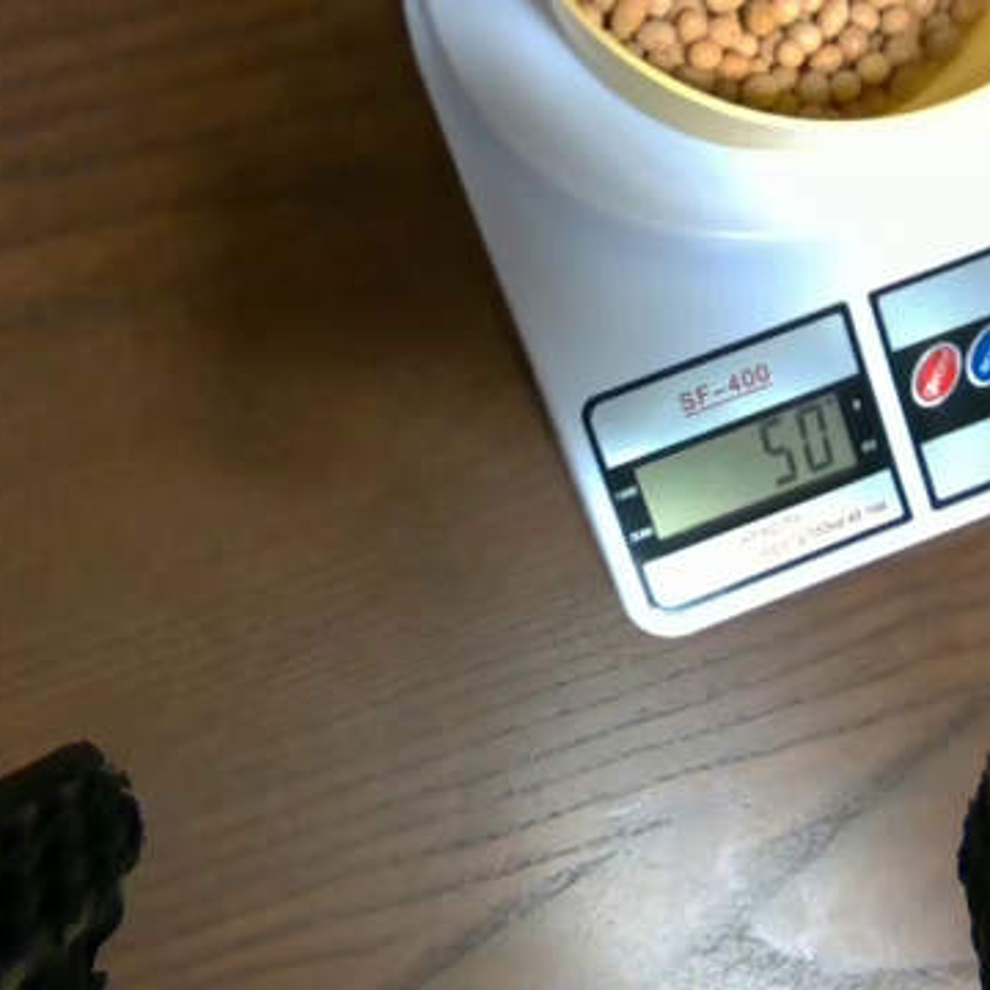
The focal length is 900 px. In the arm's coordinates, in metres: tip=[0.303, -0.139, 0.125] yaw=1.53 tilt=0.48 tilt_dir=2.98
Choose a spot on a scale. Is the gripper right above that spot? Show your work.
Scale: pixel (581, 248)
Going straight down, the gripper lands at: (524, 638)
Gap right in the picture ≈ 0.012 m
Gap up in the picture ≈ 0.093 m
Picture right, in the arm's axes = (cos(yaw), sin(yaw)) = (cos(1.53), sin(1.53)) = (0.041, 0.999)
Picture up, in the arm's axes = (-sin(yaw), cos(yaw)) = (-0.999, 0.041)
Move = gap right · picture right + gap up · picture up = 0.012 · (0.041, 0.999) + 0.093 · (-0.999, 0.041) = (-0.092, 0.016) m
New position = tip + move = (0.303, -0.139) + (-0.092, 0.016) = (0.211, -0.123) m
Distance to move = √((-0.092)² + 0.016²) = 0.093 m
Lined up (within 0.02 m)? 0.093 ≥ 0.02, so no
